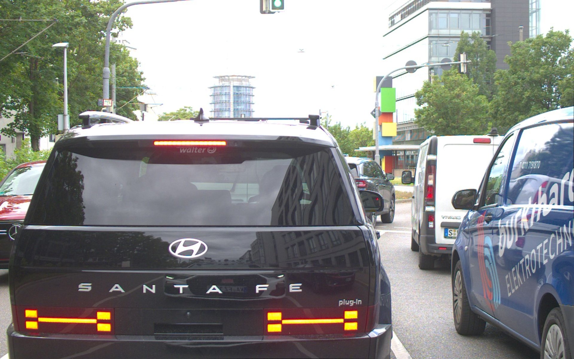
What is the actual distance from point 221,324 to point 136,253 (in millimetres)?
478

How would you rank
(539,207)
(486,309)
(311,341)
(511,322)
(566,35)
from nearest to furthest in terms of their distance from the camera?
(311,341) < (539,207) < (511,322) < (486,309) < (566,35)

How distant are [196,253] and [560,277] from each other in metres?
2.48

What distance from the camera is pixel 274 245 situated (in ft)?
14.7

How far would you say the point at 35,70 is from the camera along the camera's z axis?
49.6 m

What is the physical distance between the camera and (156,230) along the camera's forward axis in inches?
173

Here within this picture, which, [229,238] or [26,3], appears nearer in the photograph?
[229,238]

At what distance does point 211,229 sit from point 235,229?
0.11m

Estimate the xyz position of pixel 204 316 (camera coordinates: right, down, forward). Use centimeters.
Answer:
(-34, 59, 434)

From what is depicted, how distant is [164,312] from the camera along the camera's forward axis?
433 centimetres

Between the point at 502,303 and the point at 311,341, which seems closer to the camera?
the point at 311,341

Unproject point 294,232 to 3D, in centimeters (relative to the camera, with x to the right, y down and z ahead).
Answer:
(4, 24, 442)

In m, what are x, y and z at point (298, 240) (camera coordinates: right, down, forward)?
(0.06, 0.28, 4.40)

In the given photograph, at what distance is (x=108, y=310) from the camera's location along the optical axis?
4.44 metres

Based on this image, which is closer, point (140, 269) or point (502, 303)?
point (140, 269)

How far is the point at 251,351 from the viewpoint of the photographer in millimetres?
4383

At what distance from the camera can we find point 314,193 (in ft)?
14.3

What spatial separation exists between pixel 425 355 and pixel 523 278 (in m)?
1.59

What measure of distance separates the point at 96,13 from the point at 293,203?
44952 millimetres

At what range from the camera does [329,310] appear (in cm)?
433

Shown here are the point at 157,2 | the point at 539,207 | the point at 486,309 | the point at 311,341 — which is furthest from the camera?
the point at 157,2

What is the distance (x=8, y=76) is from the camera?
47.3 m

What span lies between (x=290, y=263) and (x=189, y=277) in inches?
17.1
